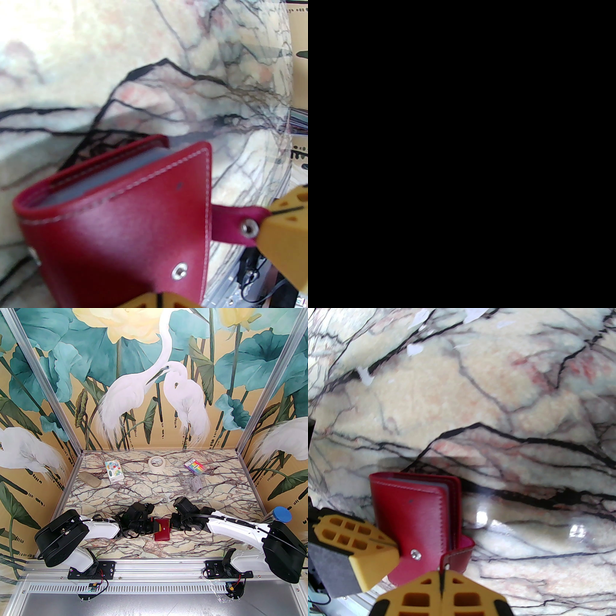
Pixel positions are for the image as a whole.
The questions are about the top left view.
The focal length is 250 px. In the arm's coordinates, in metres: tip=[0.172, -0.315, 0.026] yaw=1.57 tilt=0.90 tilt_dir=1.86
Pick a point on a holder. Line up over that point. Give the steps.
Holder: pixel (118, 227)
Going straight down, the gripper lands at: (109, 274)
Gap right in the picture ≈ -0.015 m, after correcting for the viewing angle (in raw pixels, the point is right of the landing spot)
Gap up in the picture ≈ 0.037 m
Picture right, in the arm's axes = (cos(yaw), sin(yaw)) = (cos(1.57), sin(1.57)) = (0.001, 1.000)
Picture up, in the arm's axes = (-sin(yaw), cos(yaw)) = (-1.000, 0.001)
Move = gap right × picture right + gap up × picture up = -0.015 × (0.001, 1.000) + 0.037 × (-1.000, 0.001) = (-0.037, -0.015) m
New position = tip + move = (0.172, -0.315) + (-0.037, -0.015) = (0.135, -0.330) m
Distance to move = √((-0.037)² + (-0.015)²) = 0.040 m
Lined up before the move (within 0.02 m)? 0.040 ≥ 0.02, so no
